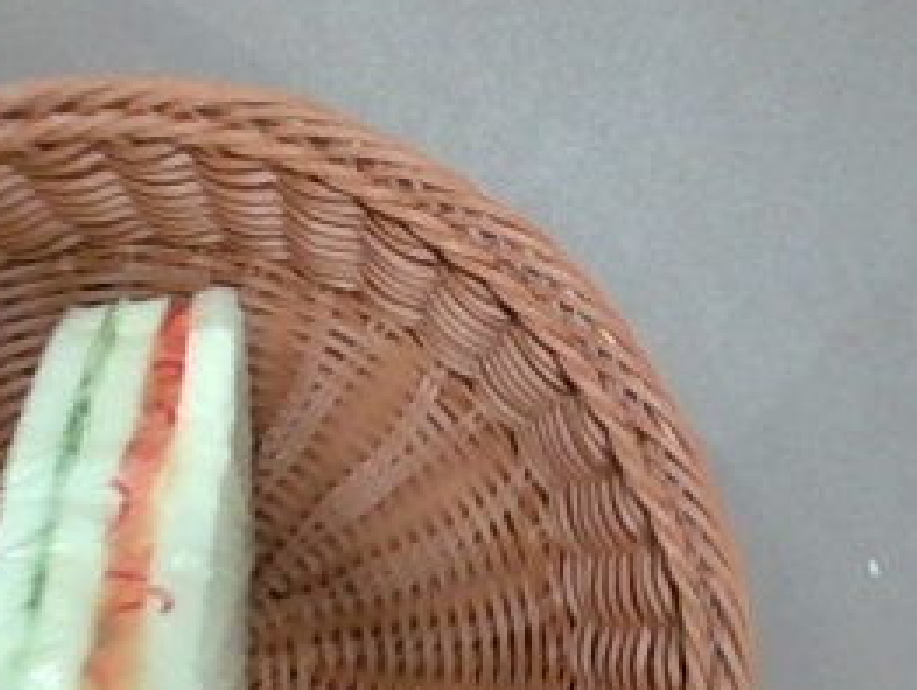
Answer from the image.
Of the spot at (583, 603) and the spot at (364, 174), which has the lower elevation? The spot at (583, 603).
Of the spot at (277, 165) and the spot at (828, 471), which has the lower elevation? The spot at (828, 471).
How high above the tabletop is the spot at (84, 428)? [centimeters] About 5.8 centimeters.
